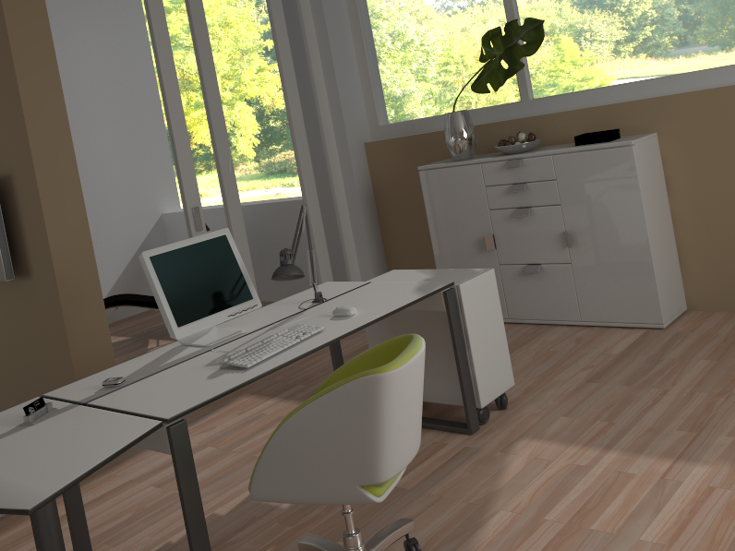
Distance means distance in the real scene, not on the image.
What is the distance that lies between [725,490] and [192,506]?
1.82 metres

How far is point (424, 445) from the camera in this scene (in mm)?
3833

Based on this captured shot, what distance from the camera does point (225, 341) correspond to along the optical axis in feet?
11.2

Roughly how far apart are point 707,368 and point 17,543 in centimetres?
324

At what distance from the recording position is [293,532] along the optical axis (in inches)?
129

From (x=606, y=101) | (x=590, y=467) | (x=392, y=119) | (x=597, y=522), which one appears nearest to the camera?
(x=597, y=522)

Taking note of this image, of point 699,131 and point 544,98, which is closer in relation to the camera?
point 699,131

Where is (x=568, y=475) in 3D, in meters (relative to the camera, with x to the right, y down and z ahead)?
(0.77, 0.76, 3.32)

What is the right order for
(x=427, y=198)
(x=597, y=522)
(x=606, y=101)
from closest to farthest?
(x=597, y=522) < (x=606, y=101) < (x=427, y=198)

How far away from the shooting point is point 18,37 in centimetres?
415

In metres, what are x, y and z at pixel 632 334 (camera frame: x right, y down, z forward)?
(1.51, 0.32, 4.82)

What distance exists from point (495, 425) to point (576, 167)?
175 cm

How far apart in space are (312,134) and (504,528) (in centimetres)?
373

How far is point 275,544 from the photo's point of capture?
320 centimetres

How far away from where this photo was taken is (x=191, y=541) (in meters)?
2.67

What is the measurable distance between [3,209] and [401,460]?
3.19 m

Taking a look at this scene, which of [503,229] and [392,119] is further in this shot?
[392,119]

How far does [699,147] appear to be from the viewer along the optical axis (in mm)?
4734

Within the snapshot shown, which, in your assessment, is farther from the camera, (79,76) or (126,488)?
(79,76)

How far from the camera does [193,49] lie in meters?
5.17

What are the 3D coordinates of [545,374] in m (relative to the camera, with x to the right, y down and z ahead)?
(0.93, 0.51, 4.45)

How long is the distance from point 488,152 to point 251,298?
103 inches

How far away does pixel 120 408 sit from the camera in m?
2.78
